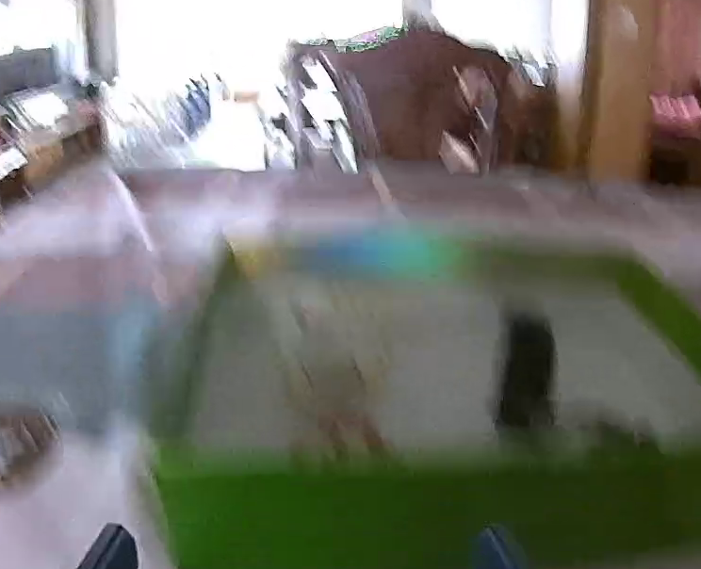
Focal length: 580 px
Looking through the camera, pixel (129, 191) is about 28.6 inches away.
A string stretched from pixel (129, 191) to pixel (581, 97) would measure 80.9 inches.
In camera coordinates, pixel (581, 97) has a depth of 87.0 inches.
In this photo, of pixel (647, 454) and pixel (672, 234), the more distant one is pixel (672, 234).
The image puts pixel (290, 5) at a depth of 203.8 inches.
